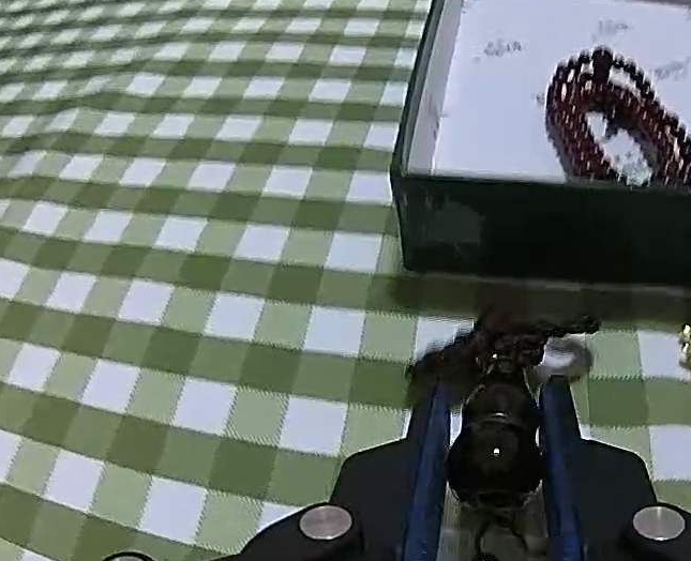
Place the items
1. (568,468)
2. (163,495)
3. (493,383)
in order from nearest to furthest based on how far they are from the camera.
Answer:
(568,468), (493,383), (163,495)

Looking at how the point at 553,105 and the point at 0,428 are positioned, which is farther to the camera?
the point at 553,105

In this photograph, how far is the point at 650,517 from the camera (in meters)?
0.072

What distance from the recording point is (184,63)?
0.934 ft

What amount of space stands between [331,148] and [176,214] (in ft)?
0.193

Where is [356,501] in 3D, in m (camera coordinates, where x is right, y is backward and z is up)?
(0.001, -0.088, -0.030)

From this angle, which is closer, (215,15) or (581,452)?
(581,452)

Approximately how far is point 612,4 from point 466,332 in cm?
21.7

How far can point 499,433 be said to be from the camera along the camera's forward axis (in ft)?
0.360

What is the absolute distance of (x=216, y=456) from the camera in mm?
152

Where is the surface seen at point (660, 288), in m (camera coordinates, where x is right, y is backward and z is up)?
(0.087, -0.168, -0.003)

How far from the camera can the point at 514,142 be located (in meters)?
0.217

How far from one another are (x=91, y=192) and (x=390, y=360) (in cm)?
13.2

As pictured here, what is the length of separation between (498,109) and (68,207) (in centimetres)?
16.1

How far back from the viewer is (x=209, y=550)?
0.446 feet

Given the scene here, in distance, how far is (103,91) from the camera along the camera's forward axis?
27.5cm

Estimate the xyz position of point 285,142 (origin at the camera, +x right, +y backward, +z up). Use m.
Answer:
(-0.022, -0.234, 0.049)

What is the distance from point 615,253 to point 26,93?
0.277m

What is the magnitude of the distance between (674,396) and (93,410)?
14.8cm

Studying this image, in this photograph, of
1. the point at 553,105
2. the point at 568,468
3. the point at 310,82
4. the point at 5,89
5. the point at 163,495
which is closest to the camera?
the point at 568,468

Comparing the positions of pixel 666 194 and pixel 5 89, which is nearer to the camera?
pixel 666 194

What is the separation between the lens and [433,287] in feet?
0.590

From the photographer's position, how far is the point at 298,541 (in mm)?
77
